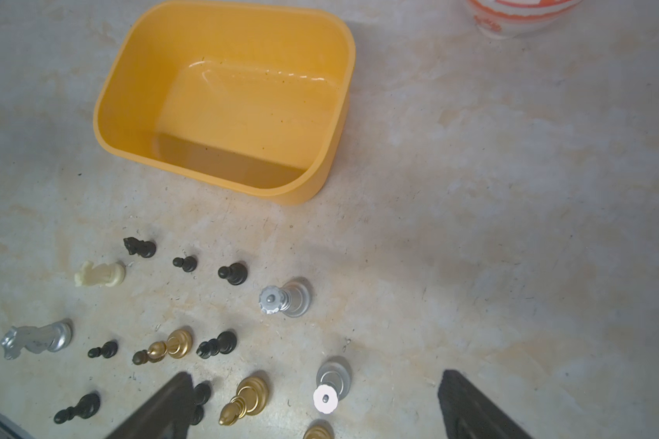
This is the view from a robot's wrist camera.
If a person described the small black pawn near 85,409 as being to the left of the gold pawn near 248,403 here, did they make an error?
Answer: no
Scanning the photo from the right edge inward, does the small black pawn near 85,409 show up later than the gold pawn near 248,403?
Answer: yes
